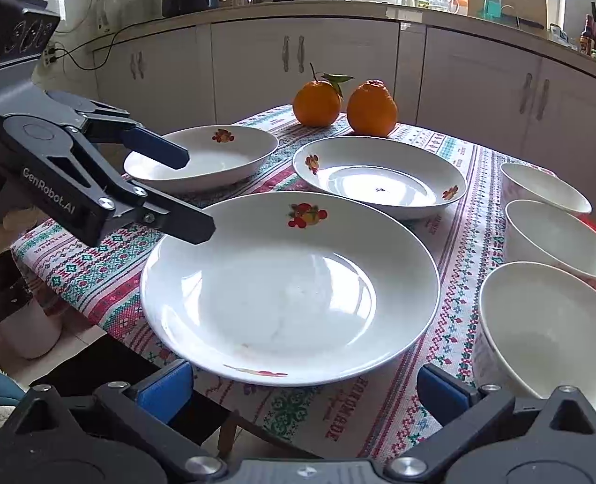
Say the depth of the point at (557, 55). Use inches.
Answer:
That's 28.7 in.
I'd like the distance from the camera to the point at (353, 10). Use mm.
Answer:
Approximately 965 mm.
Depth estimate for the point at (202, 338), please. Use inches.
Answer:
Close to 7.3 in.
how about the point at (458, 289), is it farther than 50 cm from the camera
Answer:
no
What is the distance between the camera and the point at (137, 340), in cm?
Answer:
Looks like 19.6 cm.
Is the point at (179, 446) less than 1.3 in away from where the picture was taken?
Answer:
no
